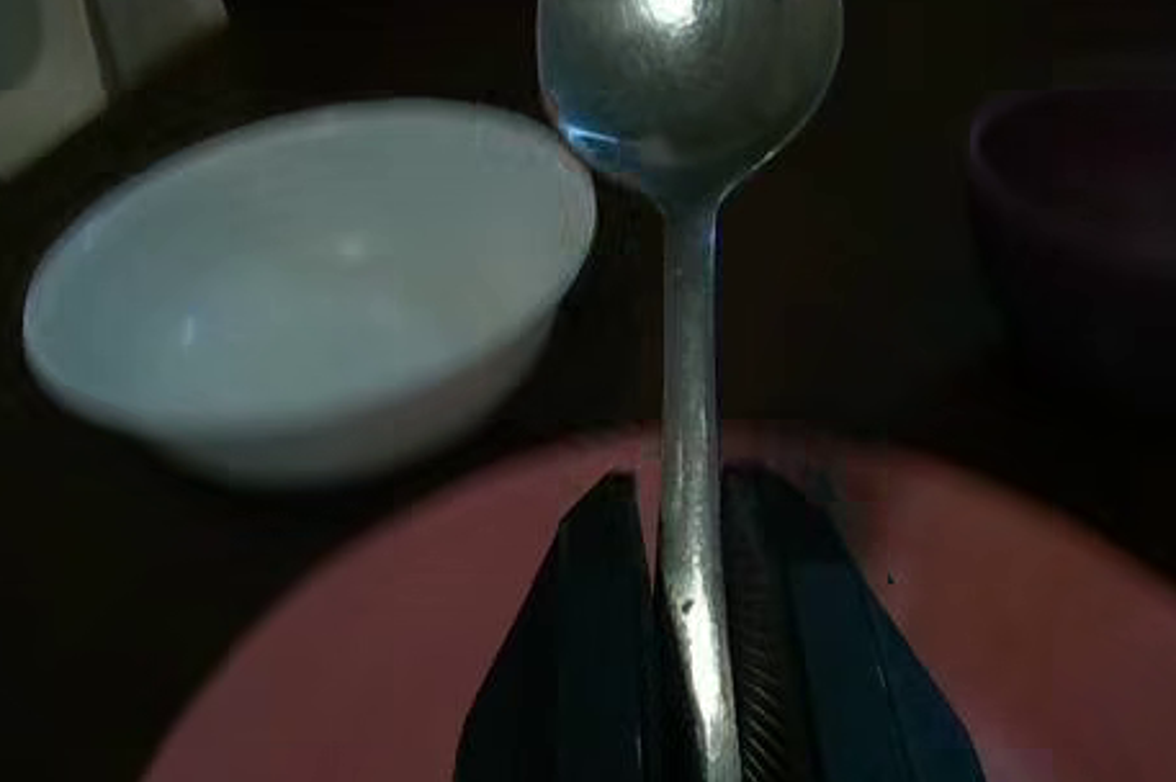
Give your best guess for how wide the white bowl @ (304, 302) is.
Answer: approx. 14 cm
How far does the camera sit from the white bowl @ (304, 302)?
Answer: approx. 32 cm
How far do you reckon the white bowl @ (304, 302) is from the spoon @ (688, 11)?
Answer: approx. 22 cm
